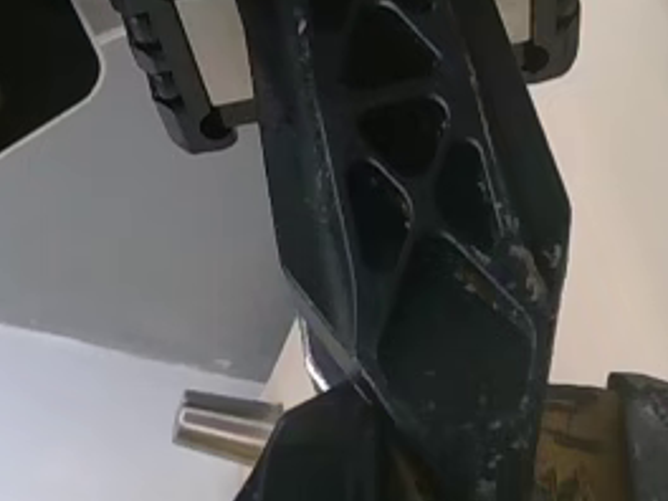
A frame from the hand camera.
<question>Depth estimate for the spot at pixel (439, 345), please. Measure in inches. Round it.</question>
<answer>Estimated at 4 inches.</answer>
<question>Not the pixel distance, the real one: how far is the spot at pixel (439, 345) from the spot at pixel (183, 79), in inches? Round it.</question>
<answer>That's roughly 2 inches.</answer>
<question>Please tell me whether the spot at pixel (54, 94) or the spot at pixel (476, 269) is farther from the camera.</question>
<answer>That would be the spot at pixel (54, 94).</answer>
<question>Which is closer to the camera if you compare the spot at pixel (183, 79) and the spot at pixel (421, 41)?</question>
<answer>The spot at pixel (421, 41) is closest.</answer>
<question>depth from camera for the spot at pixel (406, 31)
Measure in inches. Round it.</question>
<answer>Depth: 4 inches.</answer>
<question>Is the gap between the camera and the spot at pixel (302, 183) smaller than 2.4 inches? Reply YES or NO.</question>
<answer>NO</answer>
